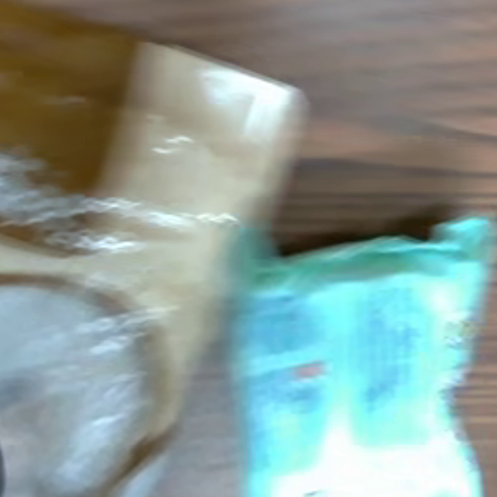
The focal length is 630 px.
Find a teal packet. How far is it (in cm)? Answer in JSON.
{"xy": [358, 380], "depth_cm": 17.7}
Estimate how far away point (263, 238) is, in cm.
18.9
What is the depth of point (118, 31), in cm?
16.8
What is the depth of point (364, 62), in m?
0.17
